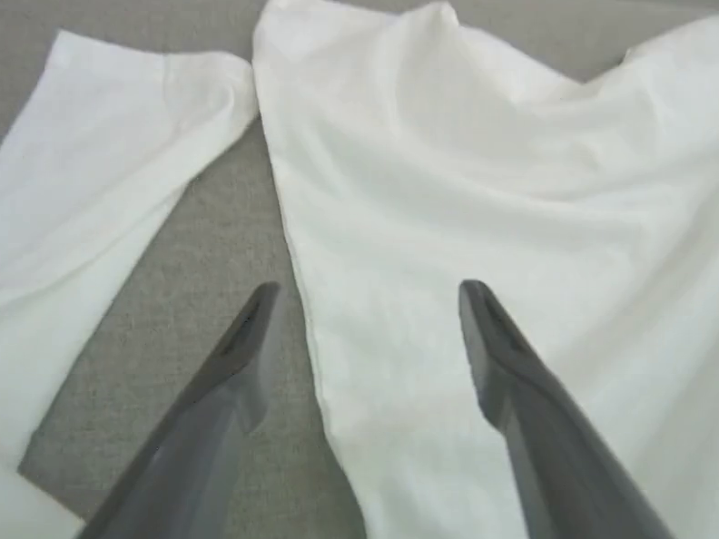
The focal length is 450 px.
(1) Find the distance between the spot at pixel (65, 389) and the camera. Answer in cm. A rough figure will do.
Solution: ~15 cm
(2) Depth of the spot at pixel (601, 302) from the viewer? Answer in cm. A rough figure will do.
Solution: ~20 cm
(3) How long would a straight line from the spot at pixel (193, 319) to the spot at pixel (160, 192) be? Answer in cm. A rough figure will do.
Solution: ~5 cm
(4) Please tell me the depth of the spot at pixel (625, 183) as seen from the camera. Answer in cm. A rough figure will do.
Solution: ~22 cm
